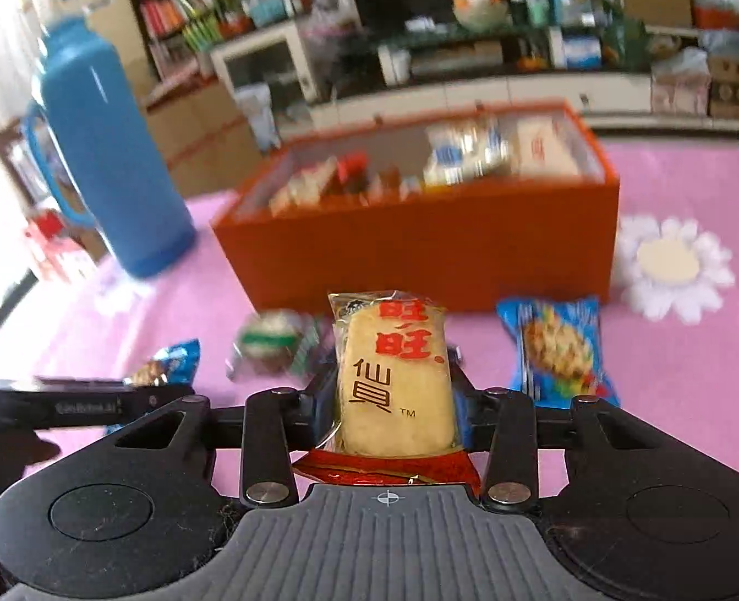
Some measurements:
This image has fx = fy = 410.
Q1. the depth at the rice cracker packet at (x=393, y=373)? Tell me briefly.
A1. Approximately 122 millimeters.

